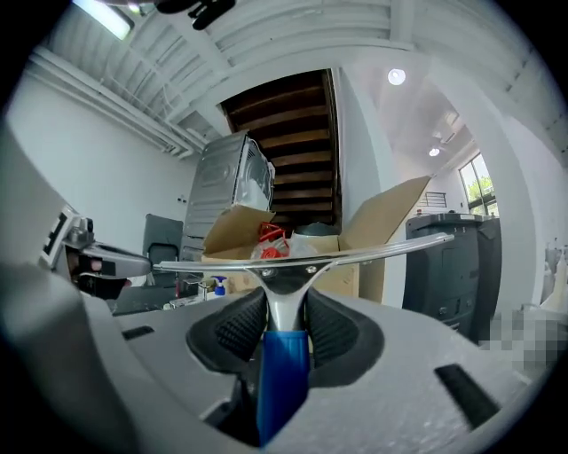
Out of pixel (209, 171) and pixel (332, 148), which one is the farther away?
Pixel (332, 148).
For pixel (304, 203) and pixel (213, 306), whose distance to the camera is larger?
Pixel (304, 203).
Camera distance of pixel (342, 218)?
2.17 m.
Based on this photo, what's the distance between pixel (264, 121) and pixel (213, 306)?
1.86 m.
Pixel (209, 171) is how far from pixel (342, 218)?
2.02 m.
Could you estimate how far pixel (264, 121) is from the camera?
1.37 m.
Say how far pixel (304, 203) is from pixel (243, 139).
1.54 m.
